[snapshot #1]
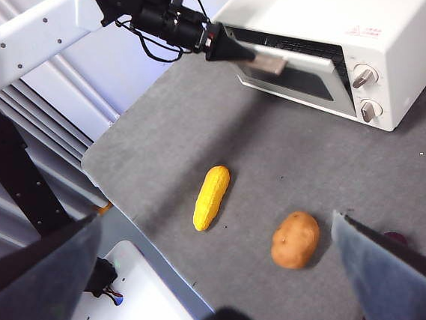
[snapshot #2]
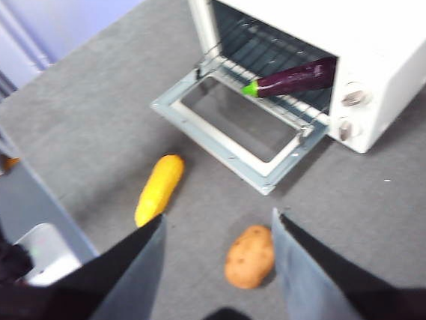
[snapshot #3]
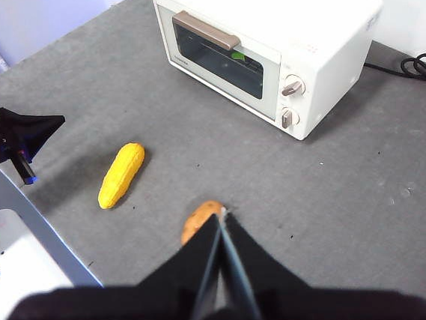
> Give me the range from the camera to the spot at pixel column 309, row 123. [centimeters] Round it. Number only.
60
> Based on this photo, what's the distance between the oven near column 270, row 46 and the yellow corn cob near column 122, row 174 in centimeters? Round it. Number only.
33
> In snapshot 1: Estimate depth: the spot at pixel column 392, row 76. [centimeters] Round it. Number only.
47
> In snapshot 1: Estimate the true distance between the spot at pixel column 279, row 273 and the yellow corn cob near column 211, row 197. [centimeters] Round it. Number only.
55
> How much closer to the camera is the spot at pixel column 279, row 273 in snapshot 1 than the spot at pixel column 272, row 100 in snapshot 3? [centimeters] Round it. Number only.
52
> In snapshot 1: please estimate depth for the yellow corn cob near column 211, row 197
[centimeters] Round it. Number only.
63
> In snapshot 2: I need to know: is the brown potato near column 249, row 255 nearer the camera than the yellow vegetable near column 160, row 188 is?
yep
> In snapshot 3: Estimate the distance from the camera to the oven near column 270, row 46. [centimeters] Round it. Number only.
52
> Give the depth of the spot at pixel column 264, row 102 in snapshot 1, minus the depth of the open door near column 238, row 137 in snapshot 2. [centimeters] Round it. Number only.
13
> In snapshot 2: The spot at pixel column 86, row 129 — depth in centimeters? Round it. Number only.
70
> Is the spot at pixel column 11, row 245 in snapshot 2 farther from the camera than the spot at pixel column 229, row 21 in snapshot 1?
nope
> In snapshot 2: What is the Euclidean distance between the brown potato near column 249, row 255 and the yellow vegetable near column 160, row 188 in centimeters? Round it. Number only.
19
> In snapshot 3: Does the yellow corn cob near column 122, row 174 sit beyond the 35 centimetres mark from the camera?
yep
